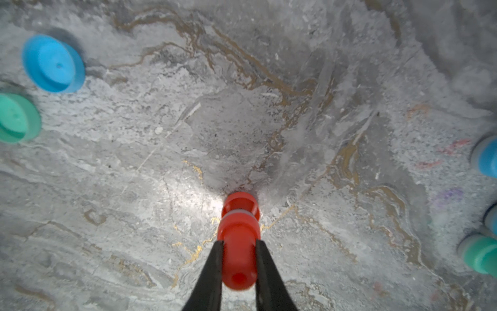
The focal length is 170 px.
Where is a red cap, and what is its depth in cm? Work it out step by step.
Pixel: (240, 202)
Edge pixels: (223, 204), (258, 207)
Apparent size = sqrt((258 - 223)^2 + (207 - 204)^2) = 35 px
True size: about 2.3 cm
Distance from the camera = focal length * true size / apparent size = 170 * 2.3 / 35 = 11.2 cm
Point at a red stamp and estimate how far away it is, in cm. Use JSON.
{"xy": [238, 265], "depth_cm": 7.8}
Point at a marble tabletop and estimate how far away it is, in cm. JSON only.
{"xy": [336, 113], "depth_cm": 11.0}
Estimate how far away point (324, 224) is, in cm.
13.1
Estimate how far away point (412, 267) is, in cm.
14.4
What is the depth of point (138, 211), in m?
0.123
